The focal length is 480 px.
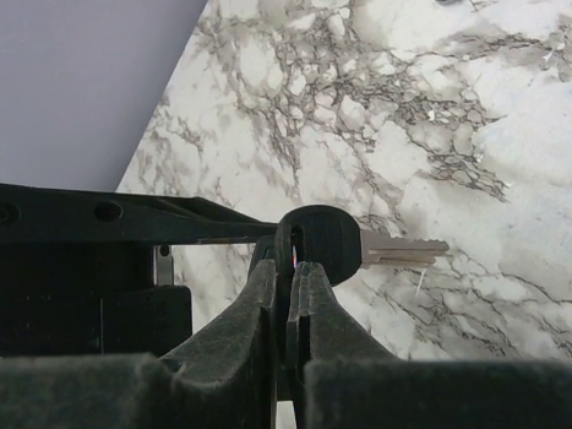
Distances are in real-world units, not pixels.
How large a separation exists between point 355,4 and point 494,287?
0.294 metres

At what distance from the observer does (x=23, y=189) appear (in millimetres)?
173

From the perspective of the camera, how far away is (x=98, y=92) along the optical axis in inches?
28.67

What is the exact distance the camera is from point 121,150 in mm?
793

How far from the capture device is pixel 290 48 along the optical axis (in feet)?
1.663

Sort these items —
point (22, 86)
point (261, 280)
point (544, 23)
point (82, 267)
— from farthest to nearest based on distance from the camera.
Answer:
point (22, 86)
point (544, 23)
point (82, 267)
point (261, 280)

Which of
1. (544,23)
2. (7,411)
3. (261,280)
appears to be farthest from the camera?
(544,23)

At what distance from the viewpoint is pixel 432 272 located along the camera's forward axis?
0.326 m

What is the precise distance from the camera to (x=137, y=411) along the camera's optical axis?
32mm

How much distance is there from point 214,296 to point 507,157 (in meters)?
0.327

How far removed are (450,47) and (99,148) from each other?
595mm

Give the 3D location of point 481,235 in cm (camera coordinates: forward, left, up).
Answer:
(30.4, -12.6, -1.4)

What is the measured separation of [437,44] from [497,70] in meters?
0.061

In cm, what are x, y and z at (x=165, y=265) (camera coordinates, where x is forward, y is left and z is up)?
(24.3, 5.9, -2.5)

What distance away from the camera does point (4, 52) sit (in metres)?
0.648

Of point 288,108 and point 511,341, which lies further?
point 288,108

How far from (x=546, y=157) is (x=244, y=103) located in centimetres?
35.1

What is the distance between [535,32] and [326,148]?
0.191 metres

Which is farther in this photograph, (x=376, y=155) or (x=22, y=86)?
(x=22, y=86)

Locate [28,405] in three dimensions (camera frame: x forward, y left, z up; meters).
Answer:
(0.033, 0.017, -0.013)

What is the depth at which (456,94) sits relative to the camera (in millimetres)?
342

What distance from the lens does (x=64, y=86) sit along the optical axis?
2.307ft

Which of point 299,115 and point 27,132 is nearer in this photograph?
point 299,115
